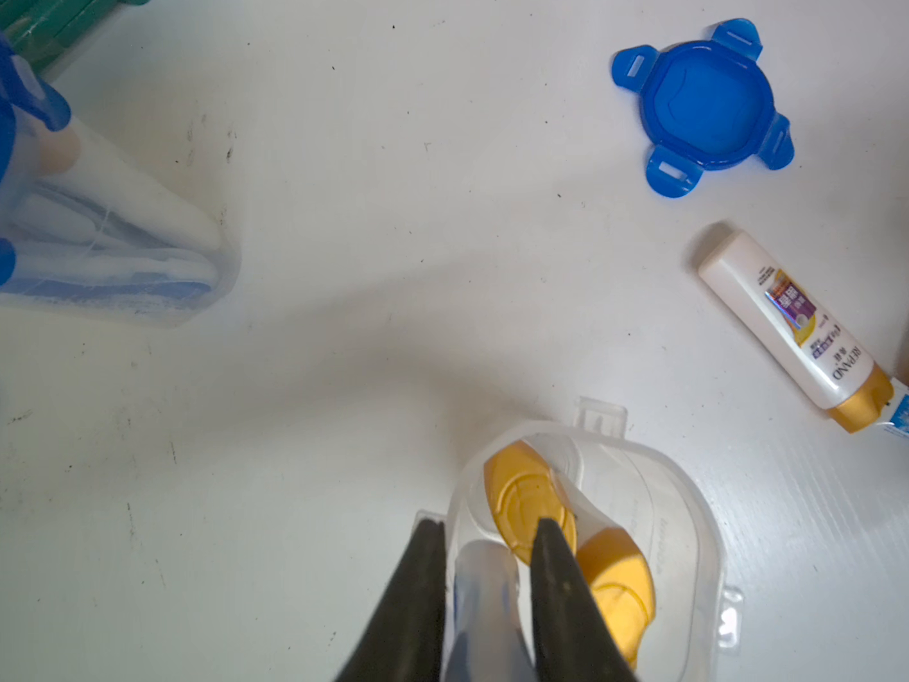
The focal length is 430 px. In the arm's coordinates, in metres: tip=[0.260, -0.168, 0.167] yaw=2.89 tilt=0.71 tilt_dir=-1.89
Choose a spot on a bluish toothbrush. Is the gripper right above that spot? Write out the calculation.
Bluish toothbrush: pixel (484, 601)
Spot straight below the gripper: (489, 541)
Error right in the picture ≈ -0.002 m
Error up in the picture ≈ -0.005 m
Picture right, in the arm's axes = (cos(yaw), sin(yaw)) = (cos(2.89), sin(2.89)) = (-0.969, 0.249)
Picture up, in the arm's axes = (-sin(yaw), cos(yaw)) = (-0.249, -0.969)
Move = error right * picture right + error up * picture up = -0.002 * (-0.969, 0.249) + (-0.005) * (-0.249, -0.969) = (0.003, 0.004) m
Goal = tip + move = (0.260, -0.168) + (0.003, 0.004) = (0.263, -0.164) m
Distance to move = sqrt(0.003^2 + 0.004^2) = 0.005 m
Lined up (within 0.02 m)? 0.005 < 0.02, so yes
